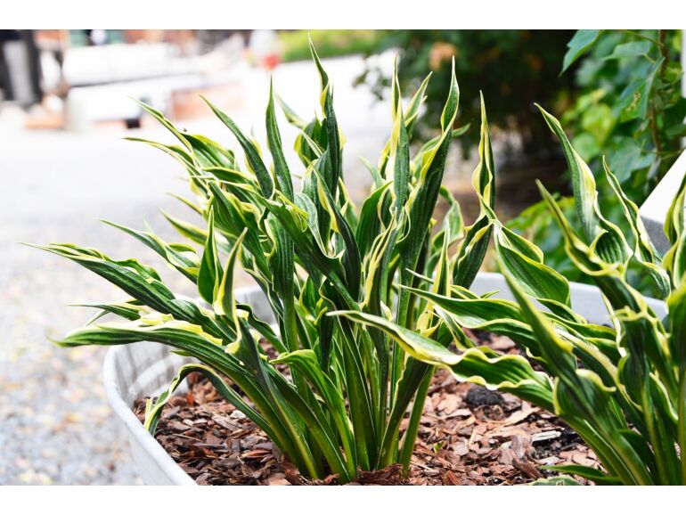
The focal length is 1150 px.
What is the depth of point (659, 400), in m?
0.793
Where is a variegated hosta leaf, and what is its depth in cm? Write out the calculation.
Location: (467, 361)
Edges: (331, 313), (551, 393)
Size in the image = sqrt((551 - 331)^2 + (393 - 313)^2) = 234 px
Actual size ≈ 15.9 cm
Depth = focal length * actual size / size in the image = 1150 * 15.9 / 234 = 78.1 cm
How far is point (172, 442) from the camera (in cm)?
103.0
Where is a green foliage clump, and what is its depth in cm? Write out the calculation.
Location: (306, 282)
Edges: (61, 343), (492, 190)
Size in the image = sqrt((492 - 61)^2 + (343 - 190)^2) = 457 px
Actual size ≈ 37.0 cm
Depth = focal length * actual size / size in the image = 1150 * 37.0 / 457 = 93.1 cm
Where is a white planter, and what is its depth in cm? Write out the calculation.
Location: (162, 366)
Edges: (113, 406), (661, 304)
Size in the image = sqrt((661 - 113)^2 + (406 - 304)^2) = 557 px
Actual size ≈ 51.1 cm
Depth = focal length * actual size / size in the image = 1150 * 51.1 / 557 = 105.5 cm
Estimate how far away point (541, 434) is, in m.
1.045
